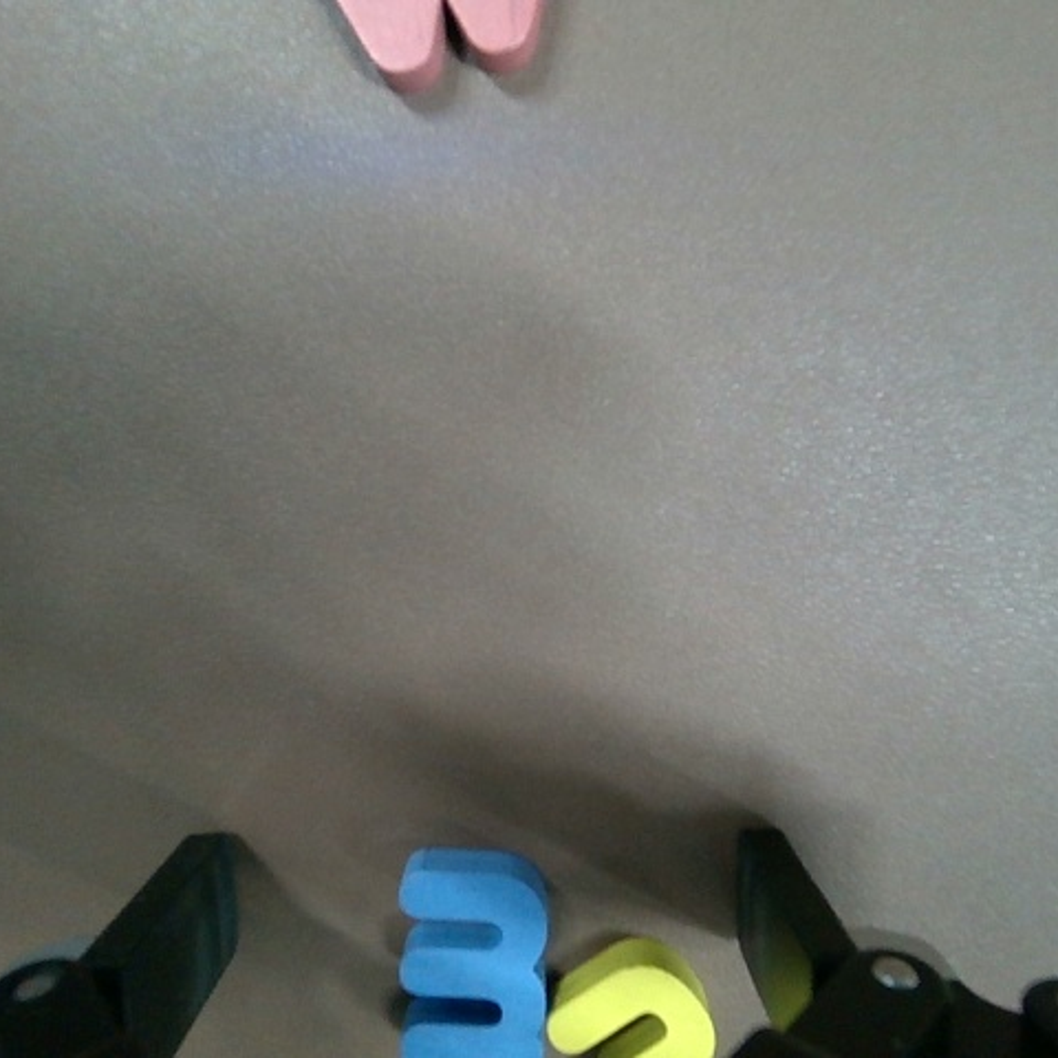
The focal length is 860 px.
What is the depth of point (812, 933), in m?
0.114
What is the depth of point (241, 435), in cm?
13.5
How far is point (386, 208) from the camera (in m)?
0.130
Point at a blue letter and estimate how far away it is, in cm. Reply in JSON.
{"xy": [472, 953], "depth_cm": 13.7}
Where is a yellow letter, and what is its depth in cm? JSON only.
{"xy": [629, 1006], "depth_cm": 13.8}
